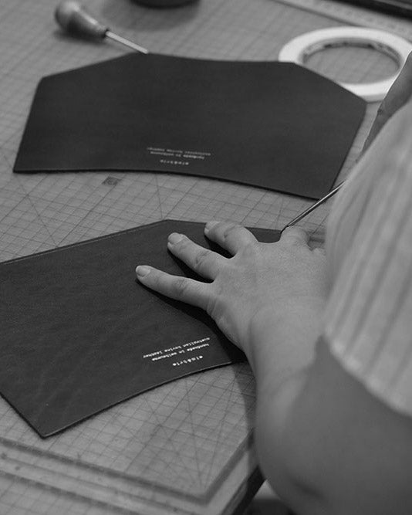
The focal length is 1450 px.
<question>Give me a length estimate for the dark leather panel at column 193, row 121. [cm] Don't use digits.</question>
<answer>Thirty centimetres</answer>
